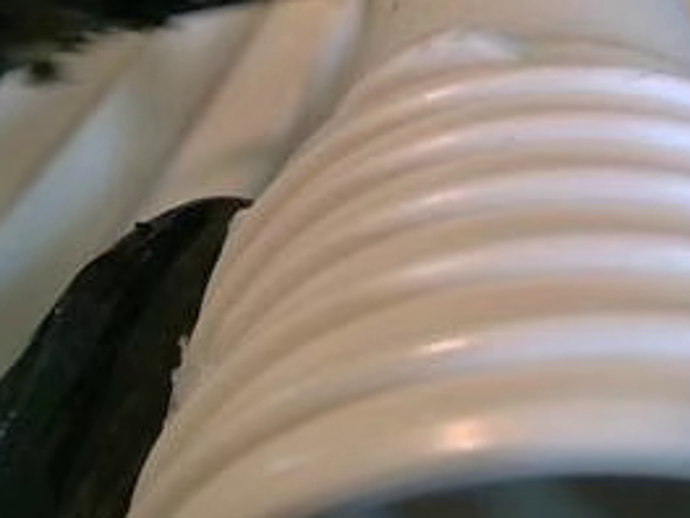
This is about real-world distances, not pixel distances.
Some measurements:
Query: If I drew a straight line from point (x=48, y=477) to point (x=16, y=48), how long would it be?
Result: 11.6 cm
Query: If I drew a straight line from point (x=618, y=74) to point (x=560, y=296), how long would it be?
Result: 1.5 cm
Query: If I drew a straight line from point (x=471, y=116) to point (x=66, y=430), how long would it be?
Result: 3.2 cm
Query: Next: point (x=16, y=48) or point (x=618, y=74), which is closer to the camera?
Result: point (x=618, y=74)
